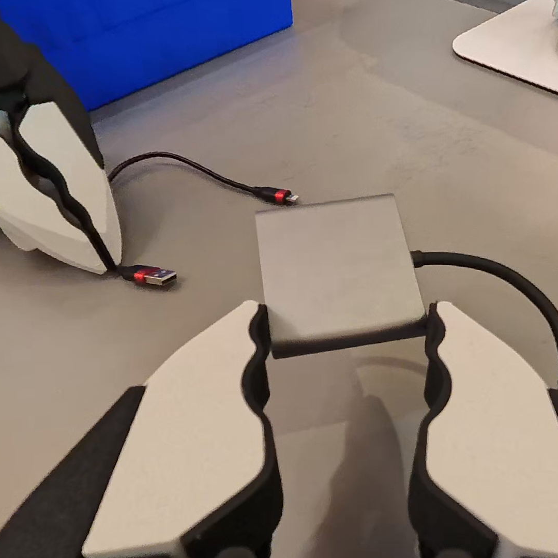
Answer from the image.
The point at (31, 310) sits 27.1 centimetres from the camera.
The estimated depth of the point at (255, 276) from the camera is 24.9 centimetres.
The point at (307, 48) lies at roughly 44.1 centimetres from the camera.
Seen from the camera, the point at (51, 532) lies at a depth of 6.5 centimetres.
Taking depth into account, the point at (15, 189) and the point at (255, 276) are 12.8 centimetres apart.
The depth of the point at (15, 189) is 25.2 centimetres.
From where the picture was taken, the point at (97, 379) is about 22.4 centimetres away.
